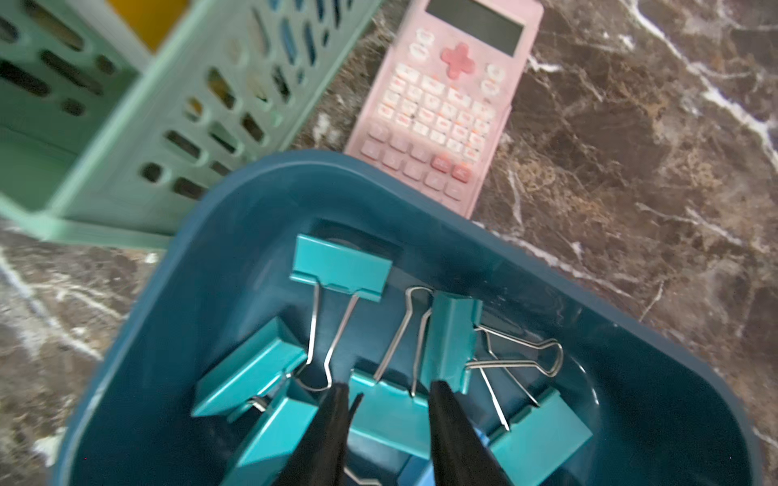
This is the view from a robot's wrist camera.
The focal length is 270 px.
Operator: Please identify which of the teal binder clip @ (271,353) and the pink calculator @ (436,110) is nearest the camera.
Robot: The teal binder clip
